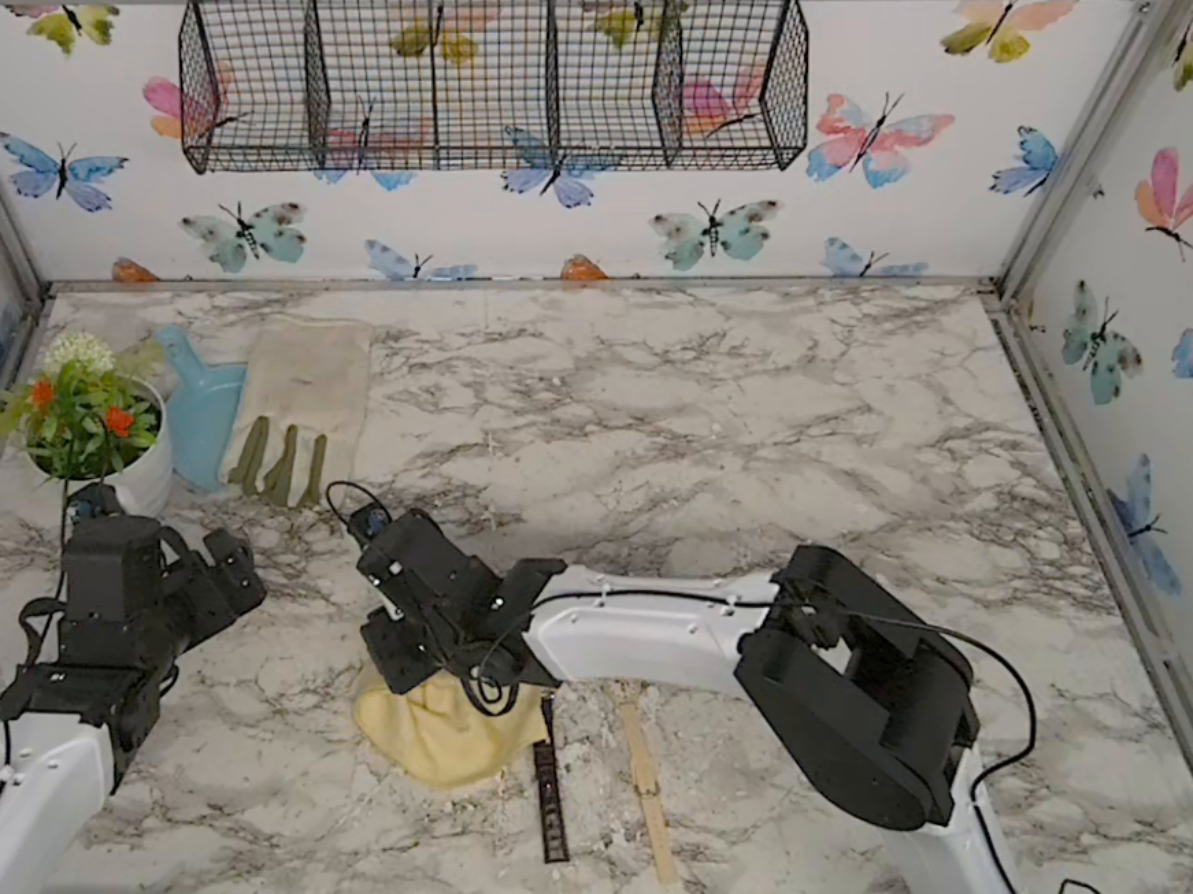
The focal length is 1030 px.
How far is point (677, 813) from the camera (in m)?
0.852
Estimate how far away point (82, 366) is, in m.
0.946
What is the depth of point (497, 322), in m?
1.203
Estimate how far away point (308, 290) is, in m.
1.237
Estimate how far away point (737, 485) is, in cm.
106.2
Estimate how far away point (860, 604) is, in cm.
55.8
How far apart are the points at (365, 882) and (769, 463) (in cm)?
56.5
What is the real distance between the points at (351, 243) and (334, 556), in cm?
40.5
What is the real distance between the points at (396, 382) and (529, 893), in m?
0.539
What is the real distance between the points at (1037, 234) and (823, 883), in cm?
77.3
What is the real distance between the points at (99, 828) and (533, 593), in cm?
44.1
